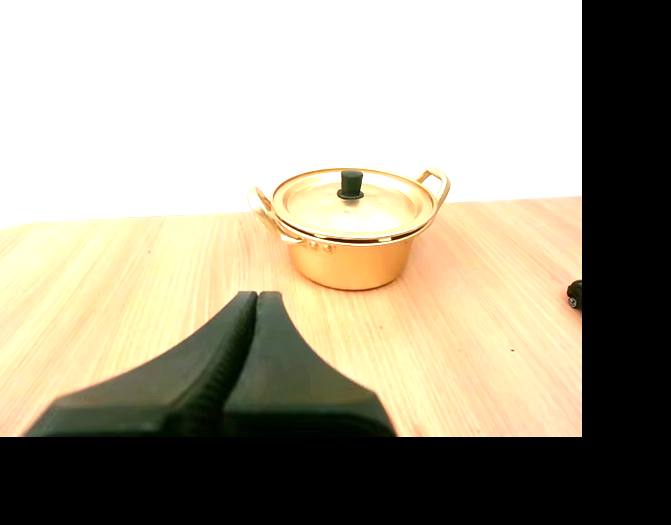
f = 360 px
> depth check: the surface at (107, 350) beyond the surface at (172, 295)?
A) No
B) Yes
A) No
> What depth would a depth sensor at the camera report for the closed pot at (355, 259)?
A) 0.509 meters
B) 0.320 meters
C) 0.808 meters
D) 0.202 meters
B) 0.320 meters
